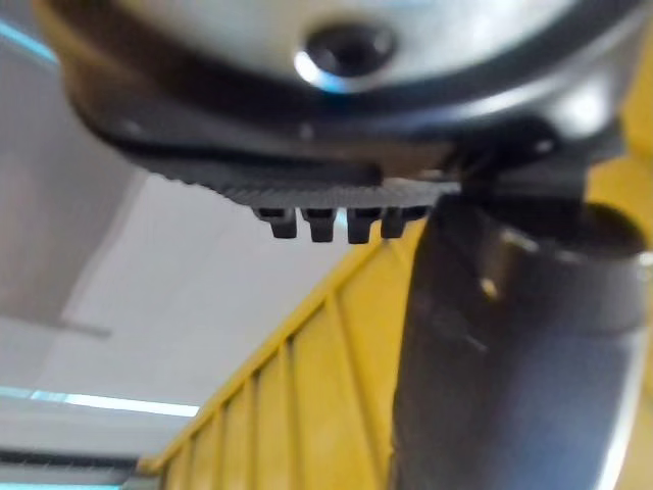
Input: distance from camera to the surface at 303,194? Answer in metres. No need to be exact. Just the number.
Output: 0.07
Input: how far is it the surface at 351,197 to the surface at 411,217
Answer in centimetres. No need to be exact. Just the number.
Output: 3
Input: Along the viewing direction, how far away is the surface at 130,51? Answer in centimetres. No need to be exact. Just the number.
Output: 4
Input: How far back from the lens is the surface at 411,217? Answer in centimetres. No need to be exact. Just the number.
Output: 10
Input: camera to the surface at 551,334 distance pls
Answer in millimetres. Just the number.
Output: 41
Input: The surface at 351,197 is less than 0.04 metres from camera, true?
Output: No.
